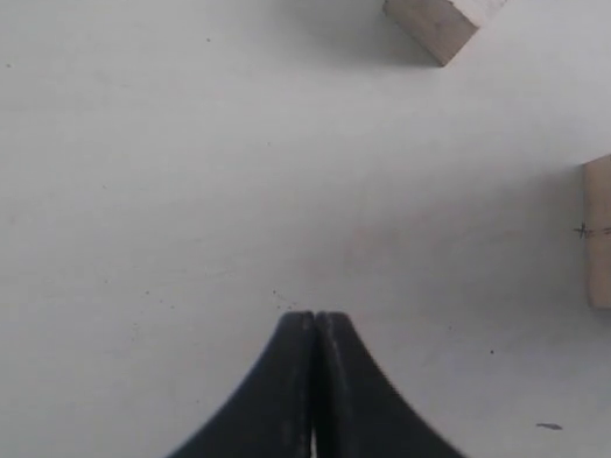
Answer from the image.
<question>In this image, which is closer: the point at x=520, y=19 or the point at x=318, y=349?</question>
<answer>The point at x=318, y=349.</answer>
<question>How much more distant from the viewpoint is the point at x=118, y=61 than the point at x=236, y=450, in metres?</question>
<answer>0.232 m.</answer>
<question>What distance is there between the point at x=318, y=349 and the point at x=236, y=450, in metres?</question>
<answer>0.032 m.</answer>
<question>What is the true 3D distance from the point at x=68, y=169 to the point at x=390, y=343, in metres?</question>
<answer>0.187 m.</answer>
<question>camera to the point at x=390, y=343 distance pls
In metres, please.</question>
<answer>0.301 m.</answer>
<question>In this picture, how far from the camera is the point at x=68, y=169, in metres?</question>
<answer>0.294 m.</answer>
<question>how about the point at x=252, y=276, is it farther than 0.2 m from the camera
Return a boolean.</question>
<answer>True</answer>
